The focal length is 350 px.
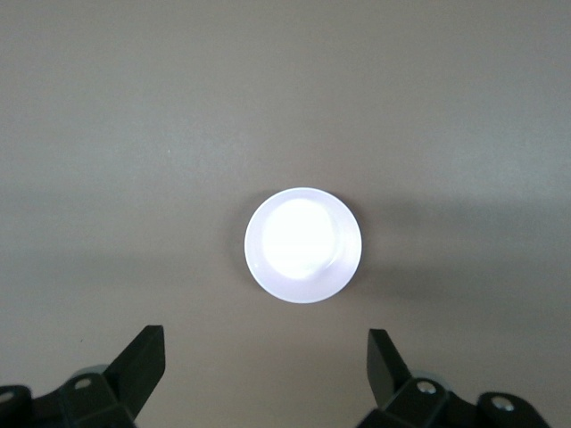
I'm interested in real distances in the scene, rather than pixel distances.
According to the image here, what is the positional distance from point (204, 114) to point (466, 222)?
31.7 cm

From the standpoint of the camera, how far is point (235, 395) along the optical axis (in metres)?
0.416

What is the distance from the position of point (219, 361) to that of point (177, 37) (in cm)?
37.5

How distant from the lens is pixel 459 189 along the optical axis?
38.3 centimetres

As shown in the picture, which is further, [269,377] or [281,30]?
[269,377]

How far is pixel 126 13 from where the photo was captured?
0.377 m

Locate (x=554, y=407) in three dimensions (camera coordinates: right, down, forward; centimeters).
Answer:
(31.0, 22.1, 40.1)

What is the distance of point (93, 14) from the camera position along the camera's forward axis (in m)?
0.379

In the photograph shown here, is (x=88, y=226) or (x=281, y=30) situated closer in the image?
(x=281, y=30)

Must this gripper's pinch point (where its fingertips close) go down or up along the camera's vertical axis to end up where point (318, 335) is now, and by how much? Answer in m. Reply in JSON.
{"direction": "down", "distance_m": 0.076}

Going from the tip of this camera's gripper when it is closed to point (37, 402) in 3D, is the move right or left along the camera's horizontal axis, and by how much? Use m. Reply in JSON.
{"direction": "left", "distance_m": 0.064}

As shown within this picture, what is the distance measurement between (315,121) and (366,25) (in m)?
0.115

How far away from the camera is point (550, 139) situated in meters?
0.374

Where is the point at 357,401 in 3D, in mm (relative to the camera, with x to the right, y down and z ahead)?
(83, 220, 411)

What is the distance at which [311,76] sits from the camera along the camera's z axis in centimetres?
37.7

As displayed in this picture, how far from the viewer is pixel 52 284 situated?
16.17 inches

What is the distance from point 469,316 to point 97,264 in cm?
43.9

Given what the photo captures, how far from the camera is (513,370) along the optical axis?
400mm

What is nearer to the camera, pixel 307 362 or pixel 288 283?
pixel 288 283

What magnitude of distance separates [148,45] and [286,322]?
350 millimetres

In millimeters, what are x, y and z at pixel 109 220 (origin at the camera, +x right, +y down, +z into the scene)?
(-208, 3, 401)

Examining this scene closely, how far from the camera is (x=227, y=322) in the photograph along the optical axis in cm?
40.8

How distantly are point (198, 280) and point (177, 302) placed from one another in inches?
1.46

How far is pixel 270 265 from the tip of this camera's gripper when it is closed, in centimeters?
22.3

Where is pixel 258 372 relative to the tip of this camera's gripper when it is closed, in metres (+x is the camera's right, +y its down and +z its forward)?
(-0.026, 0.123, 0.248)
